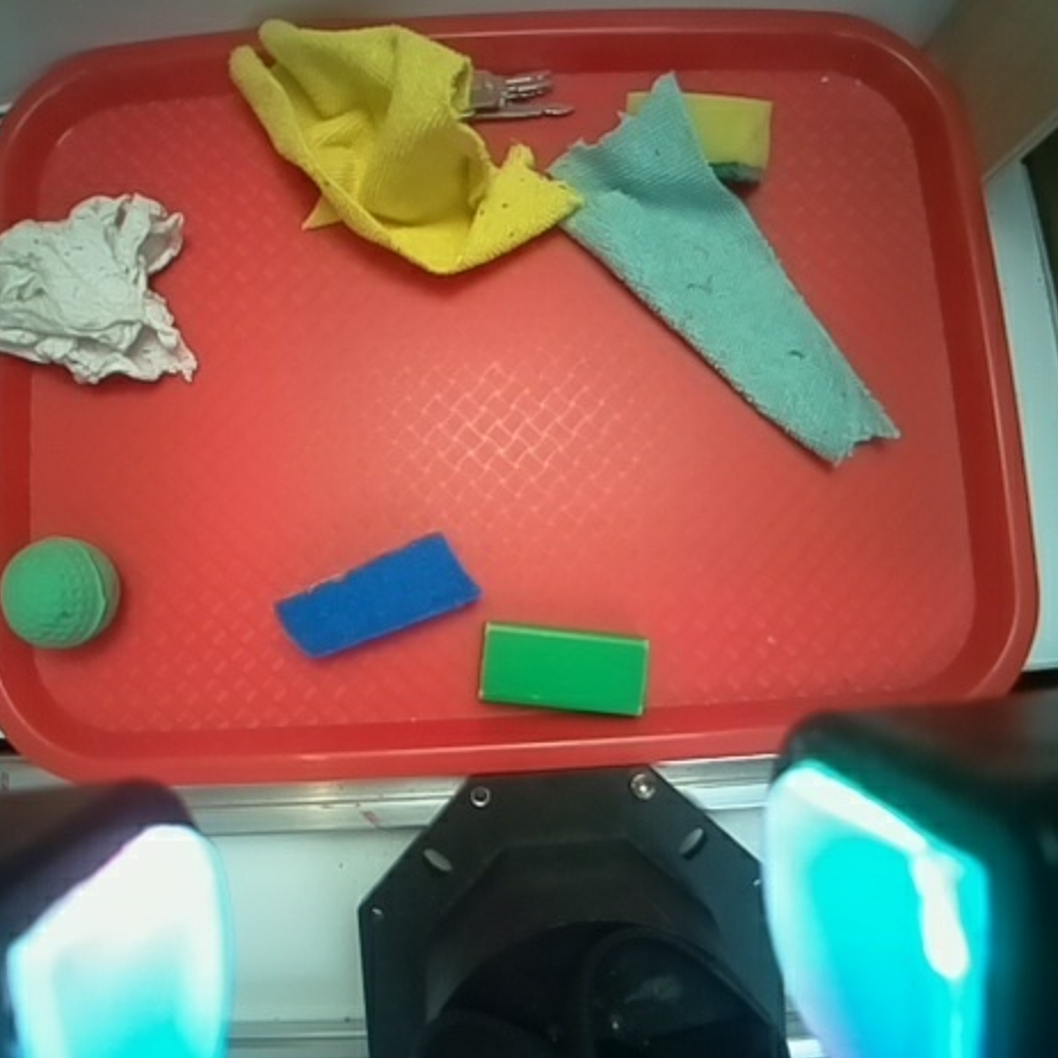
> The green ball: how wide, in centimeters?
4.6
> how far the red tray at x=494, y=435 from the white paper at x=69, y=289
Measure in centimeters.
20.1
